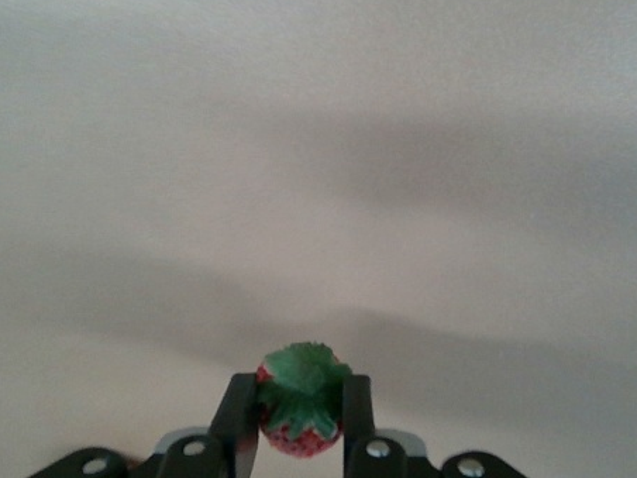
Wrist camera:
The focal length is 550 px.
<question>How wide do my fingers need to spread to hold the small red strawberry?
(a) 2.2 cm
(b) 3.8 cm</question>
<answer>a</answer>
